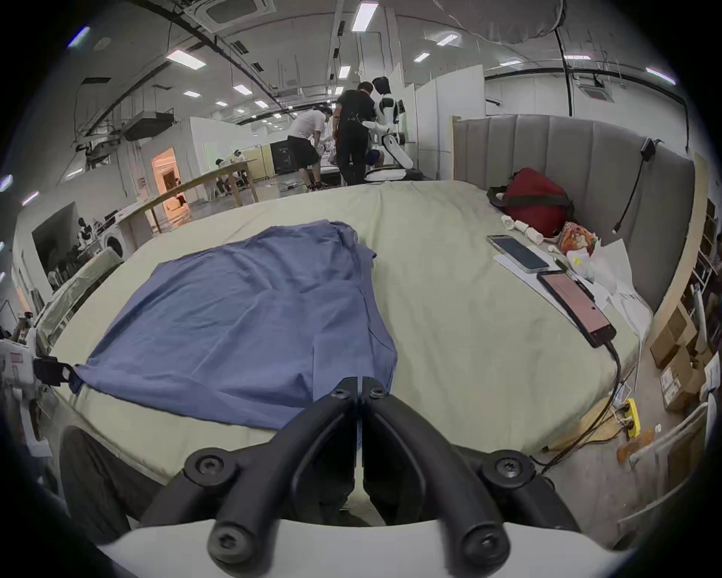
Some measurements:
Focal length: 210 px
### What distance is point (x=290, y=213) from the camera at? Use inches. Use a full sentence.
The z-distance from the camera to point (x=290, y=213) is 27.0 in.

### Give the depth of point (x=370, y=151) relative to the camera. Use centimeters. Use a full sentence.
Measured from the camera, point (x=370, y=151) is 251.1 cm away.

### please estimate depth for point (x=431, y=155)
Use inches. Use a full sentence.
From the viewpoint of this photo, point (x=431, y=155) is 115.7 in away.

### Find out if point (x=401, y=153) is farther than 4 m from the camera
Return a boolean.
False

